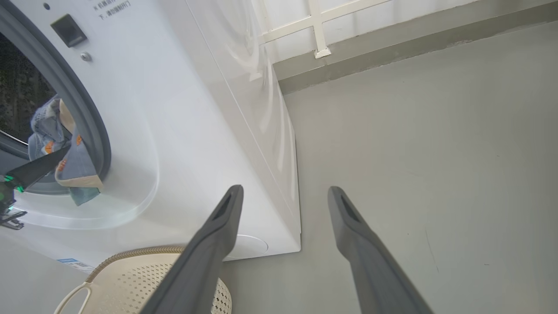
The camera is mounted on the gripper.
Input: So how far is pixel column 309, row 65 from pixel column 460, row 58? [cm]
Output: 51.3 centimetres
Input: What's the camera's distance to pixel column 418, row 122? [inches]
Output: 21.6 inches
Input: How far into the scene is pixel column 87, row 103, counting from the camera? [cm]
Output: 21.5 centimetres
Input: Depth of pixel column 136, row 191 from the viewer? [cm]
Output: 30.3 centimetres
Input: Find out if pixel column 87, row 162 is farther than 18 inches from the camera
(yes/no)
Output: No
